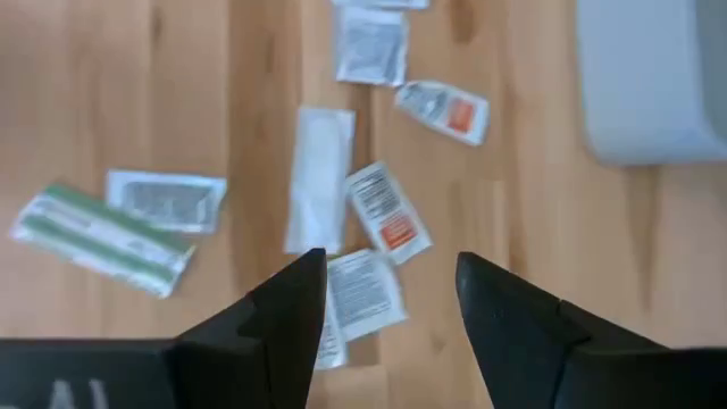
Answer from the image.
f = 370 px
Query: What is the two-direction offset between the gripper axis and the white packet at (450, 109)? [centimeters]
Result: 4.5 cm right, 3.3 cm up
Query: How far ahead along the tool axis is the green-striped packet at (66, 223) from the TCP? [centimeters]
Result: approximately 8.9 cm
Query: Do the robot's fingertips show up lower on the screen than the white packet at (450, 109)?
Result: yep
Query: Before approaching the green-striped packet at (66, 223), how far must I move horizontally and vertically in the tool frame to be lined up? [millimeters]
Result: 176 mm left, 21 mm down
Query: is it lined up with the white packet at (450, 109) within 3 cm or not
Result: nope
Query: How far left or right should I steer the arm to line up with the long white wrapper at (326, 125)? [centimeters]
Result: 3.5 cm left
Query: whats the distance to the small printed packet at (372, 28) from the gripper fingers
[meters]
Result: approximately 0.185 m
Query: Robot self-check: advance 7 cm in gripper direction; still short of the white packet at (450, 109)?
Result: yep
